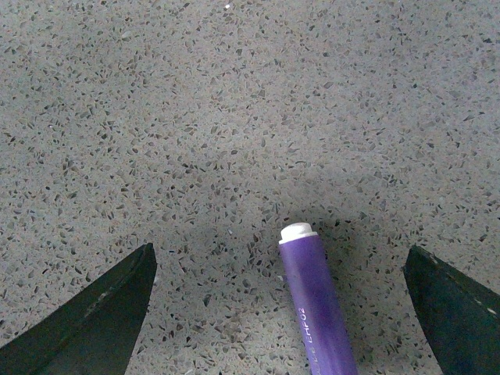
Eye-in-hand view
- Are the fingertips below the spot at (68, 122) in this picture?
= yes
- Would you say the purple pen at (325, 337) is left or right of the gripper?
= right
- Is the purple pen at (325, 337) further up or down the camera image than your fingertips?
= down
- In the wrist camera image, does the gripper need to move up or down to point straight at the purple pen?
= down
